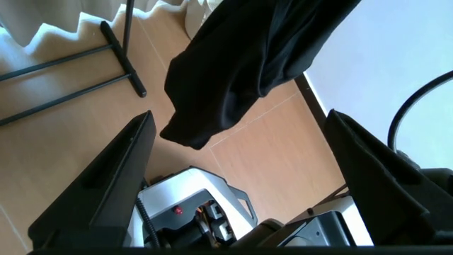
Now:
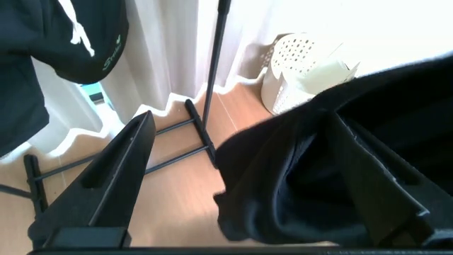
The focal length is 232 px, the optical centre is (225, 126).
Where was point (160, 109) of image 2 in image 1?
[69, 31]
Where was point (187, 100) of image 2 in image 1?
[103, 23]
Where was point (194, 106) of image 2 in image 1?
[111, 30]
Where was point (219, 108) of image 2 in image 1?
[141, 34]
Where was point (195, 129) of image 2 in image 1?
[115, 56]
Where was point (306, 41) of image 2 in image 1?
out of view
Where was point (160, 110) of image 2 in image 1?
[69, 32]
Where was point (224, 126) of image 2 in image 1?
[146, 54]
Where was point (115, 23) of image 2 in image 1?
out of view
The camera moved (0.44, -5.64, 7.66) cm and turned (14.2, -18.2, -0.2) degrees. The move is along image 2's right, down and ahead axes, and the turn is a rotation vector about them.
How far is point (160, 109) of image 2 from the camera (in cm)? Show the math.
Match in image 1: (69, 31)
Lens distortion: small
With the camera's turn undone = (69, 31) rotated by (-14.2, 18.2, 0.2) degrees = (166, 101)
Disparity in y = 101 - 109 = -8 px, too small to triangulate
Depth by eye ≈ 118.1 cm
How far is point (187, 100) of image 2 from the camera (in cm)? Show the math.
Match in image 1: (103, 23)
Lens distortion: small
With the camera's turn undone = (103, 23) rotated by (-14.2, 18.2, 0.2) degrees = (191, 93)
Disparity in y = 93 - 100 = -7 px, too small to triangulate
Depth by eye ≈ 124.6 cm
